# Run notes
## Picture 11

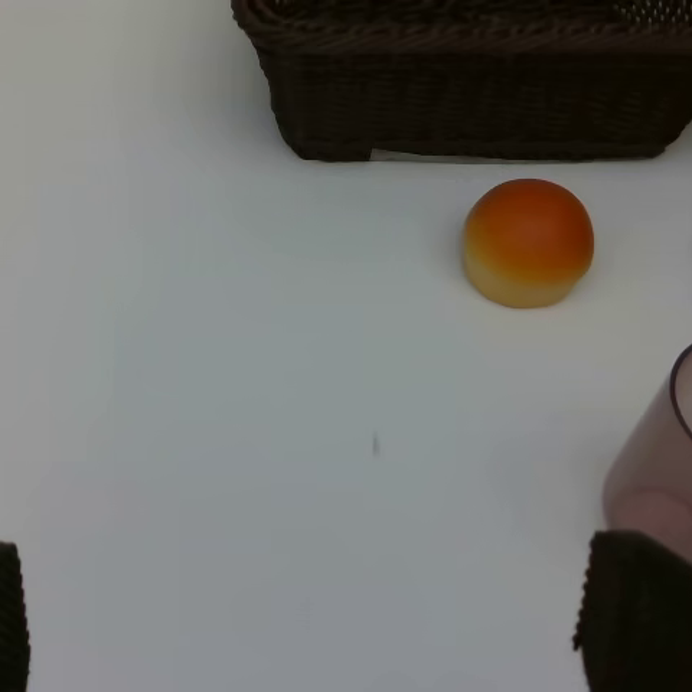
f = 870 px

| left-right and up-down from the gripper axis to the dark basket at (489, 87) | right by 110 mm; up by 22 mm |
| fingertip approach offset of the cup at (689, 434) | 163 mm |
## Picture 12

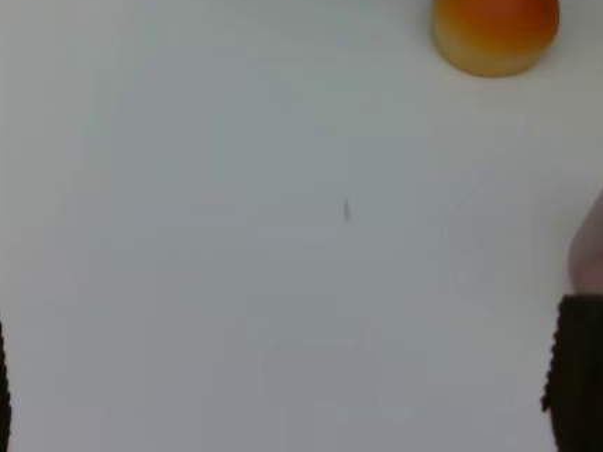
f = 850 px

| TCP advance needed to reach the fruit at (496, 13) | 324 mm |
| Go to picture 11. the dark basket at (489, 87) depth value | 464 mm |
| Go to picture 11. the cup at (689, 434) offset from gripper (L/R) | right by 138 mm |
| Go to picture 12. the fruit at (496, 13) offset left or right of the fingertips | right by 123 mm |
